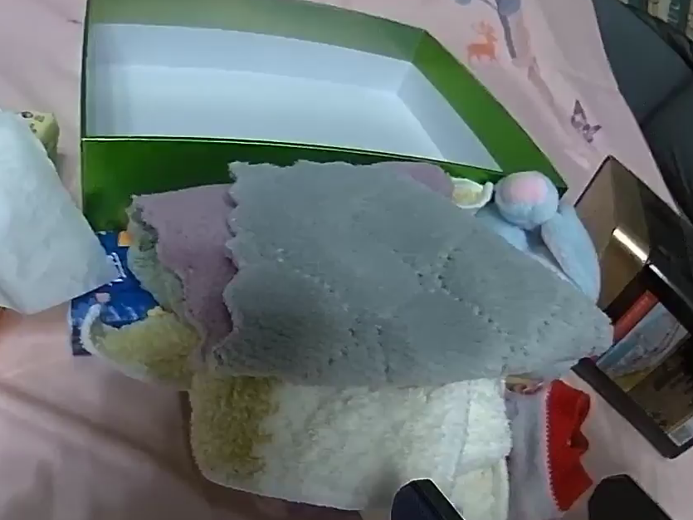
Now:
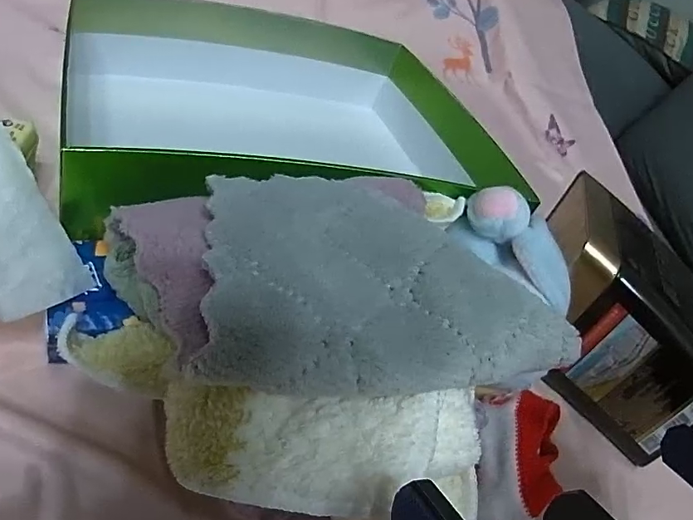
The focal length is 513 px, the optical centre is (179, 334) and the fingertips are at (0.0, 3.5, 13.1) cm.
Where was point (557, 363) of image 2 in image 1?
[589, 351]
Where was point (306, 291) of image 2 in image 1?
[333, 278]
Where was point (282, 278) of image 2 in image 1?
[308, 265]
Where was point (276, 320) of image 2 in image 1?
[303, 308]
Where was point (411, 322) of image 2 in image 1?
[441, 309]
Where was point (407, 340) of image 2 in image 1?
[438, 327]
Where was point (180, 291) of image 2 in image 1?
[203, 280]
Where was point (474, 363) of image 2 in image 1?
[506, 351]
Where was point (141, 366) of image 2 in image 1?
[166, 357]
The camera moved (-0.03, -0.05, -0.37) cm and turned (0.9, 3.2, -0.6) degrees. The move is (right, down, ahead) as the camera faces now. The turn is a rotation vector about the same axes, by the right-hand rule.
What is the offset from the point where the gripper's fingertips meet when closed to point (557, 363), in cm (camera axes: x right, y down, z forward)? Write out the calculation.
Match in image 1: (589, 351)
Lens distortion: too large to triangulate
Estimated depth ≈ 12.5 cm
Right of the camera ≈ 11.5 cm
Down from the camera ≈ 0.9 cm
From the fingertips = (right, down, depth) - fingertips = (11.5, 0.9, 12.5) - (0.0, 3.5, 13.1) = (11.5, -2.6, -0.6) cm
Between the fingers? no
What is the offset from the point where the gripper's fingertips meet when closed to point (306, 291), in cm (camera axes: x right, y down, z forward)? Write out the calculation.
Match in image 1: (333, 278)
Lens distortion: small
With the camera's turn undone = (333, 278) rotated by (-0.9, -3.2, 0.6) degrees = (303, 288)
Disparity in x = 303 - 306 = -3 px, too small to triangulate
Estimated depth ≈ 12.6 cm
Right of the camera = (x - centre x) · depth / focal length = (306 - 179) · 12.6 / 513 = 3.1 cm
Down from the camera = (y - centre y) · depth / focal length = (291 - 334) · 12.6 / 513 = -1.1 cm
From the fingertips = (right, down, depth) - fingertips = (3.1, -1.1, 12.6) - (0.0, 3.5, 13.1) = (3.1, -4.6, -0.5) cm
Between the fingers? no
